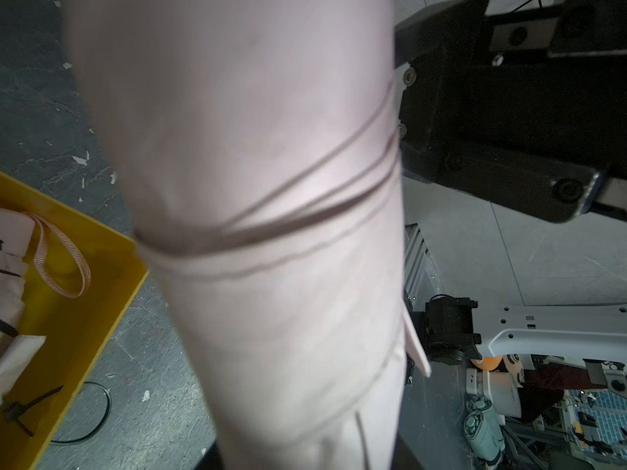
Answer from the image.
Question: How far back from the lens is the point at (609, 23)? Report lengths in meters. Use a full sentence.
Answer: Measured from the camera, the point at (609, 23) is 0.072 m away.

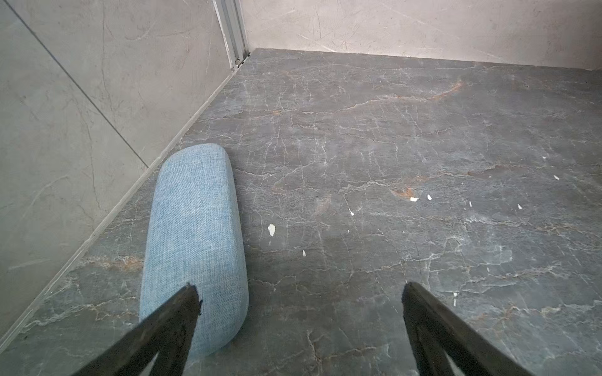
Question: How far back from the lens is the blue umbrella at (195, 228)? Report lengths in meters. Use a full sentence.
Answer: Measured from the camera, the blue umbrella at (195, 228) is 0.145 m away.

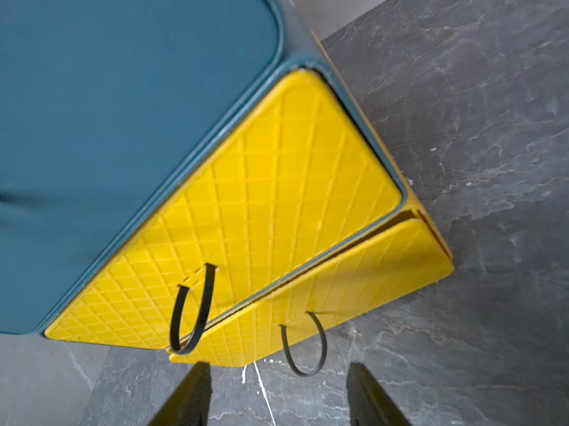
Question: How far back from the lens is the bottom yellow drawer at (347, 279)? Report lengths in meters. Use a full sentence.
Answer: Measured from the camera, the bottom yellow drawer at (347, 279) is 0.139 m away.

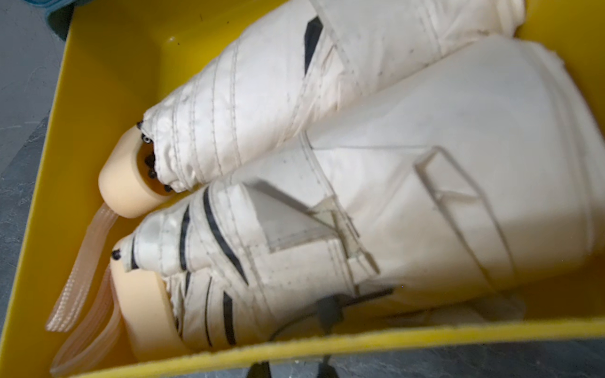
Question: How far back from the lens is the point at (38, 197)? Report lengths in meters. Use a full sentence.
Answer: Measured from the camera, the point at (38, 197) is 0.120 m away.

